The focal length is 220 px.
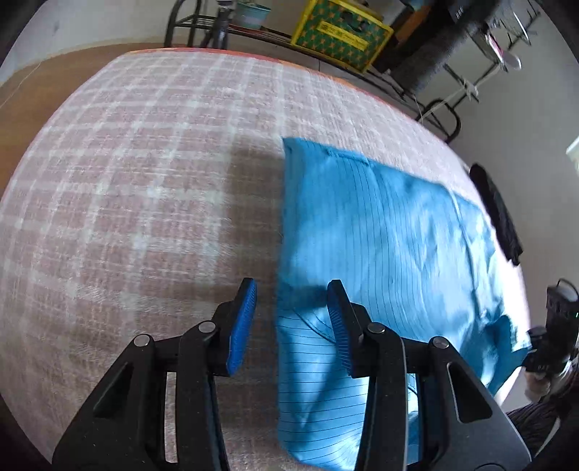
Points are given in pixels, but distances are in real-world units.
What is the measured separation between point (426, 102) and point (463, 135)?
1.176 ft

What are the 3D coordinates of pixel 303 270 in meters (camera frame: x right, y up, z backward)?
(0.007, -0.024, -0.128)

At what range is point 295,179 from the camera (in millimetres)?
157

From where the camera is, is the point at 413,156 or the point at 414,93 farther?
the point at 414,93

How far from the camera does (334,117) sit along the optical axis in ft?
0.910

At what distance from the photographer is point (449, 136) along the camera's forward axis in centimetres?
93.3

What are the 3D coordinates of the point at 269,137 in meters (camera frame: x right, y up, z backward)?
(-0.021, 0.094, -0.214)

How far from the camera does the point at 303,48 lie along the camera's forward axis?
650 millimetres

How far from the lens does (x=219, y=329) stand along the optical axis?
0.245 ft

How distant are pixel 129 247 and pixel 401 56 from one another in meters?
1.028

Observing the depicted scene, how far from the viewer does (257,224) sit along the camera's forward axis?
16.6cm

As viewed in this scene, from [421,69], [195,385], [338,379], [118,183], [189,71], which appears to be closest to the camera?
[195,385]

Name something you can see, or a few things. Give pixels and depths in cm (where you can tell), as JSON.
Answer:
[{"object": "blue pinstriped garment", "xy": [380, 246], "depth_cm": 14.6}, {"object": "metal rack", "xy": [260, 34]}, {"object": "dark cloth", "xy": [496, 214]}, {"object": "black stand", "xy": [453, 123], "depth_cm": 92.4}, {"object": "yellow-green box", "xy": [340, 32]}]

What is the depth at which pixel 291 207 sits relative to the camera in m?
0.148

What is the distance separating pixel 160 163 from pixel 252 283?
0.134 meters

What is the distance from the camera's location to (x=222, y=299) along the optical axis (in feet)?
0.439

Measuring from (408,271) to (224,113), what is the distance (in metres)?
0.233

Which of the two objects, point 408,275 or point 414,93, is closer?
point 408,275
